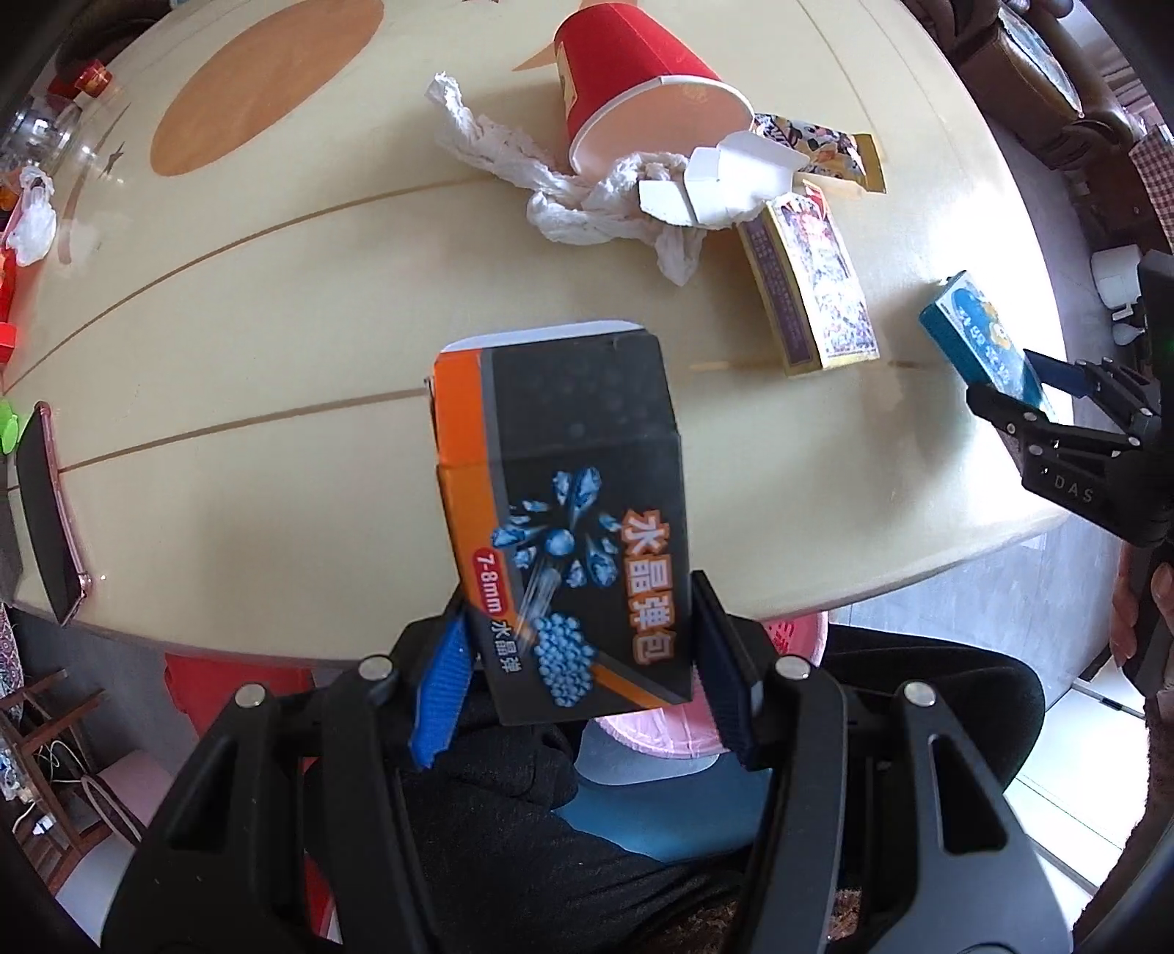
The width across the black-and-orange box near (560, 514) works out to 5.0 centimetres.
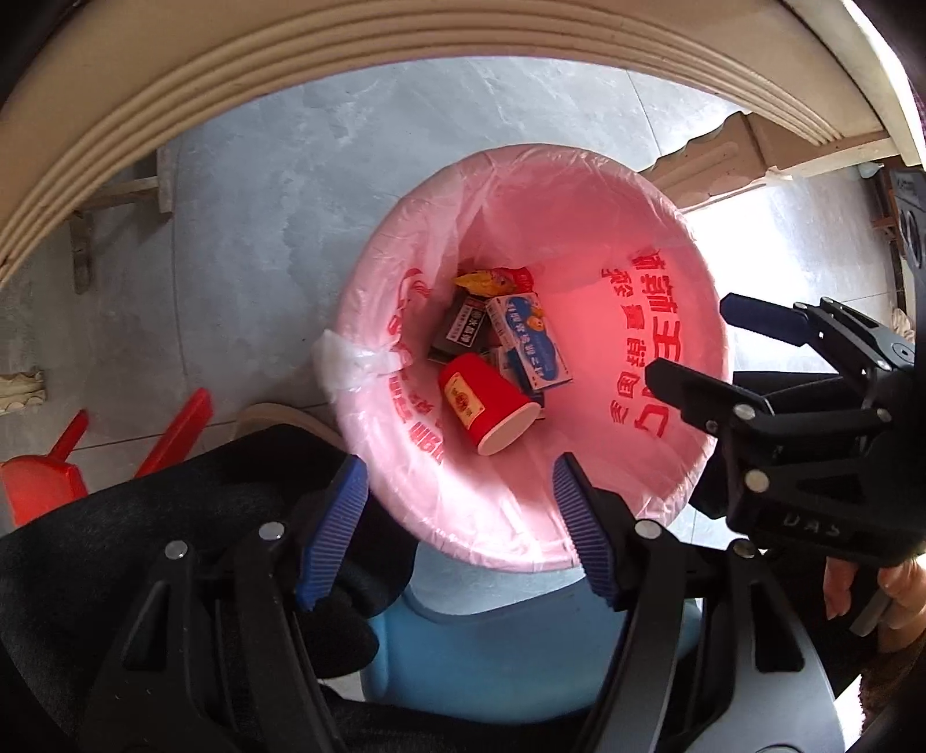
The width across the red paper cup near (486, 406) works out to 5.9 centimetres.
